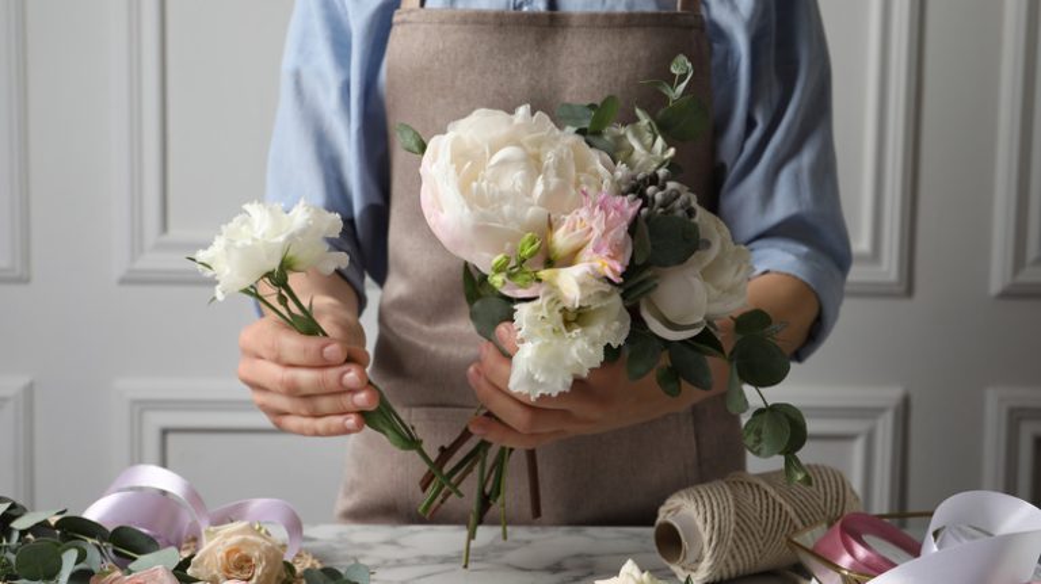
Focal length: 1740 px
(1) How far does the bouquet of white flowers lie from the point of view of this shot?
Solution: Roughly 117.5 centimeters.
